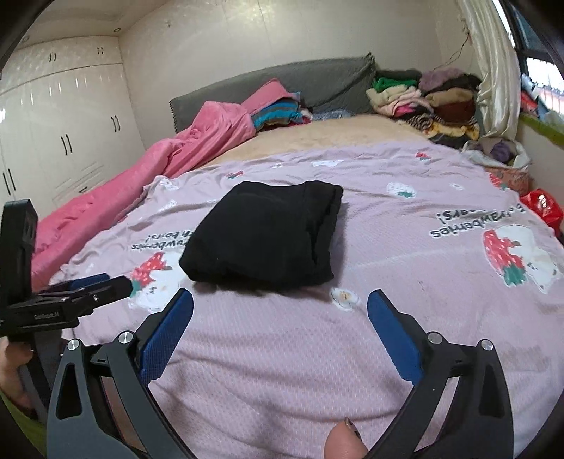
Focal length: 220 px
Q: Given the rumpled pink blanket seen at (140, 165) and the point at (145, 149), return the one closer to the camera.
A: rumpled pink blanket seen at (140, 165)
Q: How far apart, point to point, are the point at (361, 89) and the point at (269, 111) (millimetres)?
A: 920
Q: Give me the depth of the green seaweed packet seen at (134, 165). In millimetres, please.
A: not visible
Q: Is there a grey headboard in this image?
A: yes
